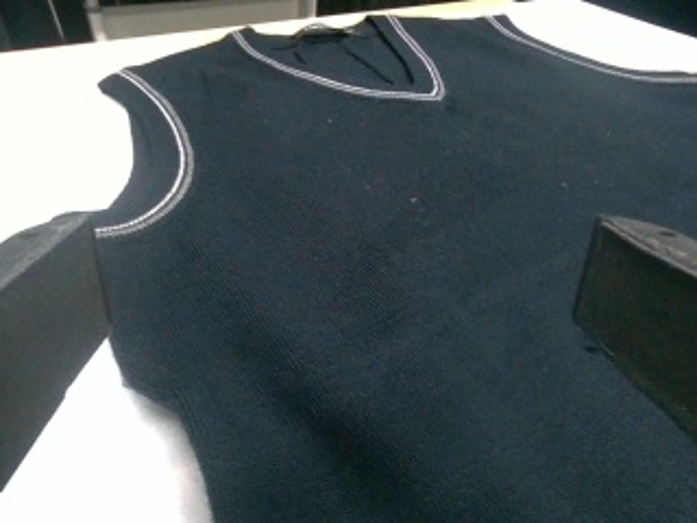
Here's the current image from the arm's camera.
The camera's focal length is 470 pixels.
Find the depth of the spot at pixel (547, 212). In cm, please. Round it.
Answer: 25 centimetres
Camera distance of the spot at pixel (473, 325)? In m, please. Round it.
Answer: 0.18 metres
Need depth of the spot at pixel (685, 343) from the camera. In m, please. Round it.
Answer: 0.07 metres
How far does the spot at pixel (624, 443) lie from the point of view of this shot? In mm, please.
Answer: 153 millimetres
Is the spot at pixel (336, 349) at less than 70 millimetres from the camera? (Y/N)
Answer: N
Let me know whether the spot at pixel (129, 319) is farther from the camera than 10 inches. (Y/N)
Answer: N
